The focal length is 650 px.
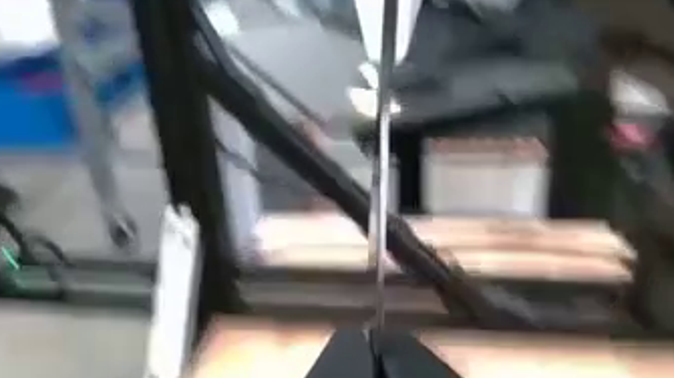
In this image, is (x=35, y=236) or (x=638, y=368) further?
(x=35, y=236)

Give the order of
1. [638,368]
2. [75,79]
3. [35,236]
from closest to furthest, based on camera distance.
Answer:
[638,368] → [35,236] → [75,79]

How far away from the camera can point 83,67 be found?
2.104 m

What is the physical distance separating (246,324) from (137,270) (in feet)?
0.435

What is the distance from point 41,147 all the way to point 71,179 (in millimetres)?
825

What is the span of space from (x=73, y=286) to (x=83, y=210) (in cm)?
229.9

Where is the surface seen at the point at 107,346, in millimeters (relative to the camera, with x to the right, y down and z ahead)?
(-689, 473, 1886)

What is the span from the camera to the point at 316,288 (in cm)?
57.8

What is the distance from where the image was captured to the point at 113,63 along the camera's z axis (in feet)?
7.516

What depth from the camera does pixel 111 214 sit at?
93.39 inches

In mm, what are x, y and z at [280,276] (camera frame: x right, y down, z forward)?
(-52, 81, 597)

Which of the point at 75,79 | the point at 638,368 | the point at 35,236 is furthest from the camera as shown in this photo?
the point at 75,79

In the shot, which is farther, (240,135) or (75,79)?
(75,79)

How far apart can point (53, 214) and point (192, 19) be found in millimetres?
2565

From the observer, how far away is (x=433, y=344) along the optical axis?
1.721ft

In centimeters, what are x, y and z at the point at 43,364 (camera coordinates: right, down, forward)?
(-86.7, 51.8, 183.5)

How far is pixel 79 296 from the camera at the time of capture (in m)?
0.599

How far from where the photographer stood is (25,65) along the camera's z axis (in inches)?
95.71

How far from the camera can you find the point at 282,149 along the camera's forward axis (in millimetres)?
486

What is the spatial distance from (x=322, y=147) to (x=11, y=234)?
325 millimetres

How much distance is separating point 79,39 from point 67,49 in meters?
0.057

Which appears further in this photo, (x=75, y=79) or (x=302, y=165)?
(x=75, y=79)

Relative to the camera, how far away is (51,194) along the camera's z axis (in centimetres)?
291.2
